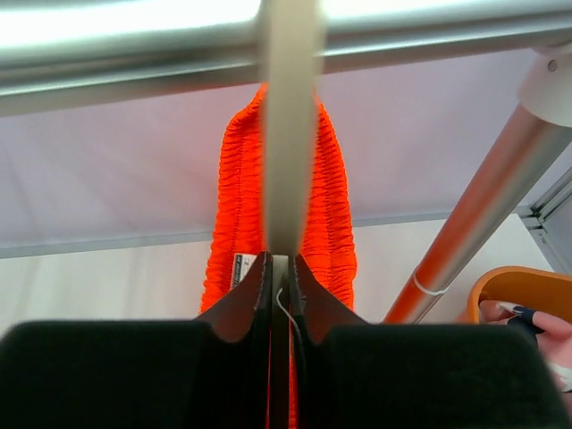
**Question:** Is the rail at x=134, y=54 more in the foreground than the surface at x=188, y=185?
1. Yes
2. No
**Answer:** 1.

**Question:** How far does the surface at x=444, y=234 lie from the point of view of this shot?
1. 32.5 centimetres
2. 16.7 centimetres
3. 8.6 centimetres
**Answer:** 2.

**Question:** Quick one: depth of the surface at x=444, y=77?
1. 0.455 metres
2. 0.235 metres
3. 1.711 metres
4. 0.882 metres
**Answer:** 1.

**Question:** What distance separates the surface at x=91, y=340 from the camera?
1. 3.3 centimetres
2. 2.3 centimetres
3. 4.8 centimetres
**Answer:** 1.

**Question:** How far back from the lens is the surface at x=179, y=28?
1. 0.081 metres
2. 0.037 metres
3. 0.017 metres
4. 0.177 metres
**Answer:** 1.

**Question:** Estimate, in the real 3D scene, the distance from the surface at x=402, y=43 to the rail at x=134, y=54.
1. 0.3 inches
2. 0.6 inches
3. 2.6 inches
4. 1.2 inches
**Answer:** 3.

